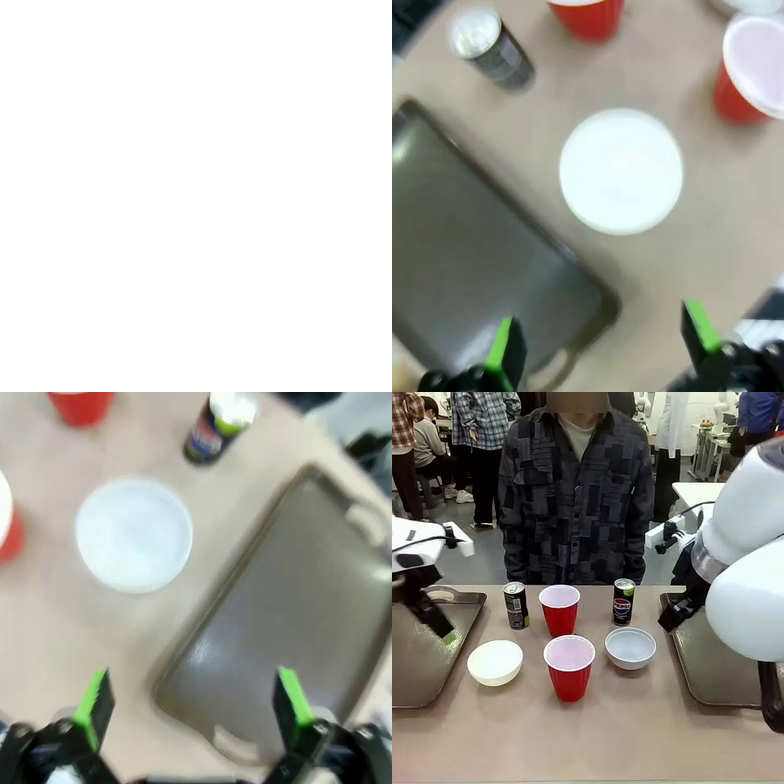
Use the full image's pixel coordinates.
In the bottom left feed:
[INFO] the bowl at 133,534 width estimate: 13 centimeters
